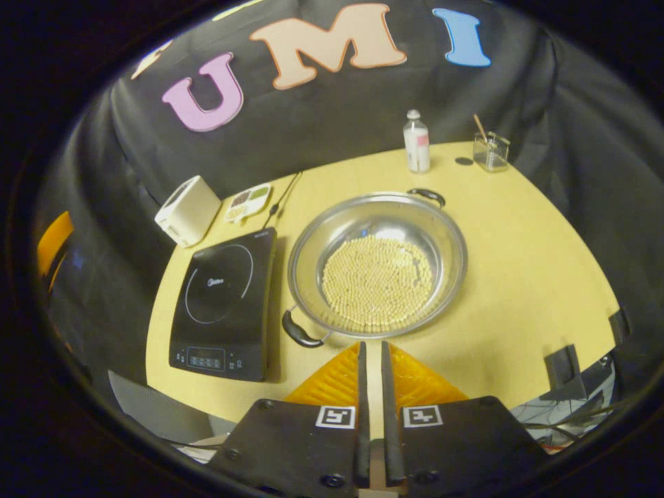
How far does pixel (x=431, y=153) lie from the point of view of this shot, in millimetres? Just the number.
574

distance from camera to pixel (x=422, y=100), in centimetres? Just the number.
46.4

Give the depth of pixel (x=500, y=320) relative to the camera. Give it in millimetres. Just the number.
241

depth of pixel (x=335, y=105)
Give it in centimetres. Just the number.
50.2

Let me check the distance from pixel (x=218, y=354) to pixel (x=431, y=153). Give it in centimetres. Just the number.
78.2

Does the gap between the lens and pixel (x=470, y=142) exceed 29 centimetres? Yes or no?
yes

